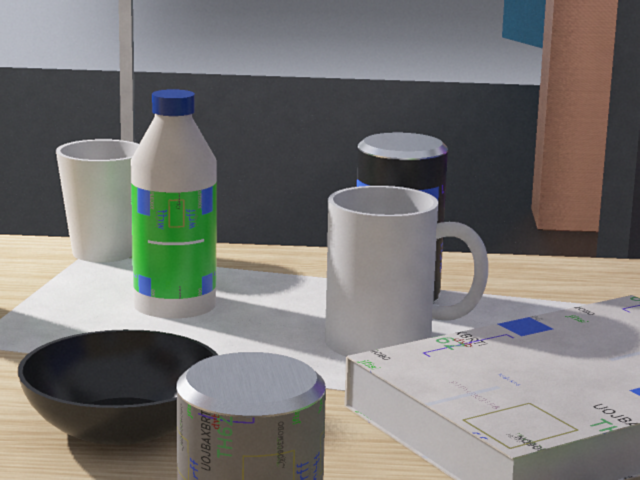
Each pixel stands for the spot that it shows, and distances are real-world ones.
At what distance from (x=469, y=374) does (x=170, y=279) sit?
0.263 metres

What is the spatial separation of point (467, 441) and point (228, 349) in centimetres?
24.3

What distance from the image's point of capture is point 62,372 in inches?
35.40

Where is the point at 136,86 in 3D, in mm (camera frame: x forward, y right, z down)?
(5307, -671, -561)

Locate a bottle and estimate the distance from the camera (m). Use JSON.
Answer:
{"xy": [173, 213], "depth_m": 1.026}

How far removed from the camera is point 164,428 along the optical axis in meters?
0.831

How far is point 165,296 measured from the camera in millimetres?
1045

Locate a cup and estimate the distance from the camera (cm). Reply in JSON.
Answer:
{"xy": [98, 198], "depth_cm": 114.4}

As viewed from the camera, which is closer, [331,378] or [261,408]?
[261,408]

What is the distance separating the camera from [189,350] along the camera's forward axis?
35.72 inches

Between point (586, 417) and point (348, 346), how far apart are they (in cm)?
21.3

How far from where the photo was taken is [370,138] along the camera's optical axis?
1.074 metres

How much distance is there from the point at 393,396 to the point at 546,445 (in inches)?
4.47

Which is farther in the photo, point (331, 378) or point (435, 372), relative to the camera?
point (331, 378)

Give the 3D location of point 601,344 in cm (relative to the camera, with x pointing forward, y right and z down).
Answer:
(92.8, 18.0, 6.7)

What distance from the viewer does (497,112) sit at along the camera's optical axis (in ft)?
16.498

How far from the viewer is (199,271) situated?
1.048 m

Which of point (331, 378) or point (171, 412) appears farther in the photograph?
point (331, 378)

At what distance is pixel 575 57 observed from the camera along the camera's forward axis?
11.693 ft
